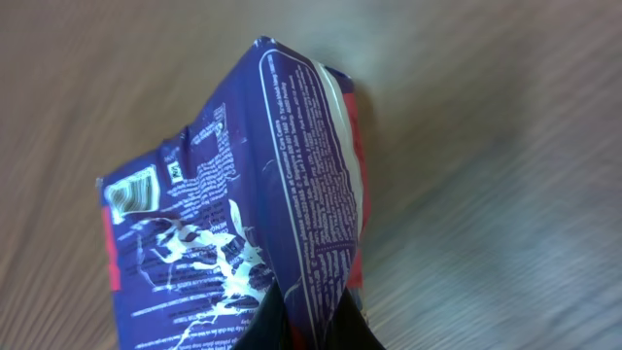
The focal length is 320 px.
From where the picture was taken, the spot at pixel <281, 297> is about 0.070 m away.
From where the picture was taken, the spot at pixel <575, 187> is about 0.149 m away.
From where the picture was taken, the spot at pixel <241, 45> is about 0.169 m away.
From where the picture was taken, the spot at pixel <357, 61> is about 0.158 m away.
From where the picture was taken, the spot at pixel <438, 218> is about 0.167 m away.
